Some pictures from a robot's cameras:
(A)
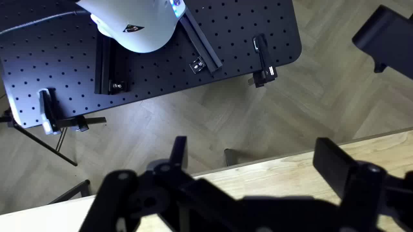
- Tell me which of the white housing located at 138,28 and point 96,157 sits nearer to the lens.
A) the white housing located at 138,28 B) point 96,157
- A
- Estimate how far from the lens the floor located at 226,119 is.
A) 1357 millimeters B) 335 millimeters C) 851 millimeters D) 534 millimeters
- A
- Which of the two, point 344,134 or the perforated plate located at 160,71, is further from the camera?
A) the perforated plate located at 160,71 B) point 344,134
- B
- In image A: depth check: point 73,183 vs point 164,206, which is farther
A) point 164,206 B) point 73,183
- B
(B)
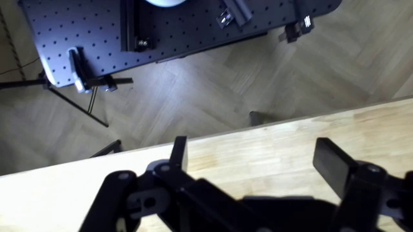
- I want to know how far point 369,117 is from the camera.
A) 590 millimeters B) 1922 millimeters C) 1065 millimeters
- A
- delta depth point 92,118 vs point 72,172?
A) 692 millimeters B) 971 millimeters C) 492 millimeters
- A
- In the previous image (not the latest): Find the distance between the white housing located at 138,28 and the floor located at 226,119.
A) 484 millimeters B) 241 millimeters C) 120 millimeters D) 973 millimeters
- D
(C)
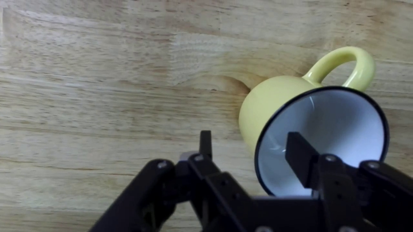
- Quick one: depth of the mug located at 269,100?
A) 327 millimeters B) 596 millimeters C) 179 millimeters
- C
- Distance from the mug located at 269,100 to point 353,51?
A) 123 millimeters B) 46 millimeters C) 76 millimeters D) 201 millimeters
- C
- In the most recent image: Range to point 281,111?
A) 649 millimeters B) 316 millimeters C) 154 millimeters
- C
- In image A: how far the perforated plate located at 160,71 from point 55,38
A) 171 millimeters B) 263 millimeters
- B
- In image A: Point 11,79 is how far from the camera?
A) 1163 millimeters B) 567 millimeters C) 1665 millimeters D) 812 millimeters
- B
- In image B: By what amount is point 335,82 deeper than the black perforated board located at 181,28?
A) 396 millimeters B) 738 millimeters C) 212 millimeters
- B
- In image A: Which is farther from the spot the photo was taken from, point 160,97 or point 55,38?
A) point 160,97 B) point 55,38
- A
